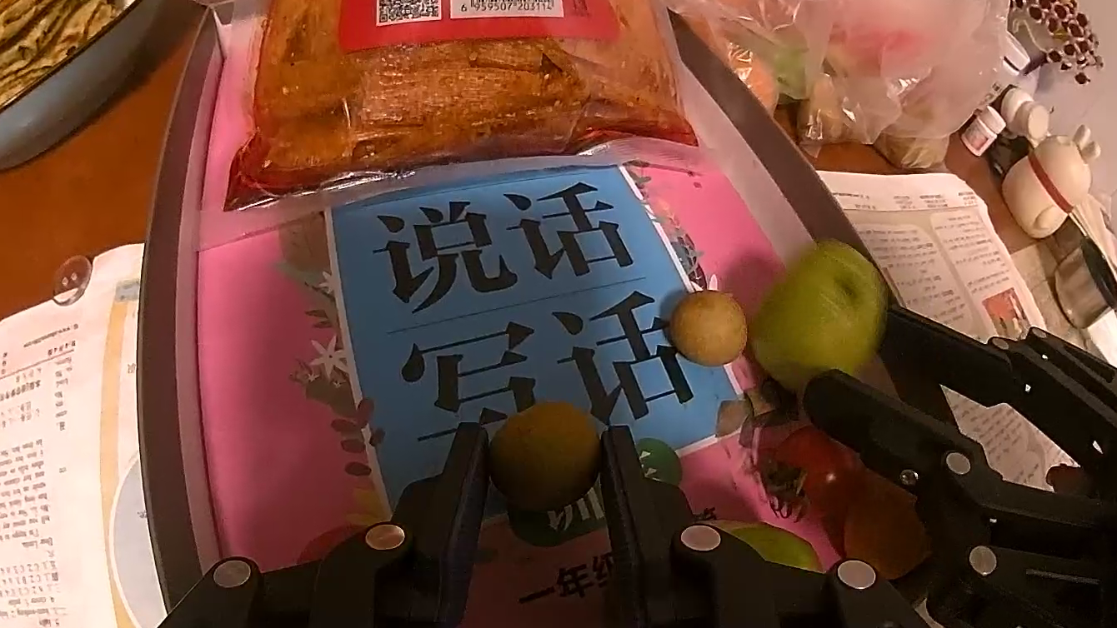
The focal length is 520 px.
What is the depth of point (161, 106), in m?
0.184
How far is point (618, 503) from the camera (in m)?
0.090
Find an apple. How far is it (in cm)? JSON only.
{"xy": [820, 317], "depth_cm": 13.5}
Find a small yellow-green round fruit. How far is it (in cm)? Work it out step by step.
Pixel: (548, 449)
Endpoints: (523, 411), (568, 503)
Apparent span = sqrt((568 - 523)^2 + (503 - 411)^2) = 102 px
Actual span: about 2.4 cm
Distance from the camera = focal length * actual span / apparent span = 520 * 2.4 / 102 = 12.2 cm
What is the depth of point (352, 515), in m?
0.117
